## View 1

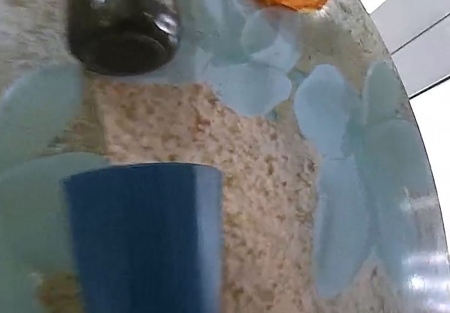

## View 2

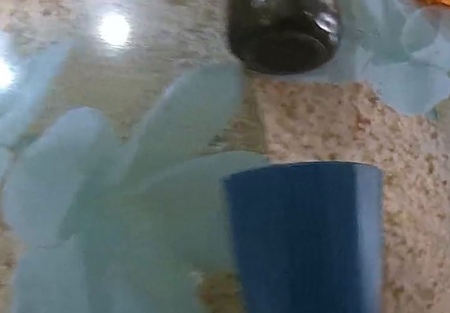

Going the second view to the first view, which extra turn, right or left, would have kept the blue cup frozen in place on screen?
left
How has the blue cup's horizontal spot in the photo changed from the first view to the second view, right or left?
right
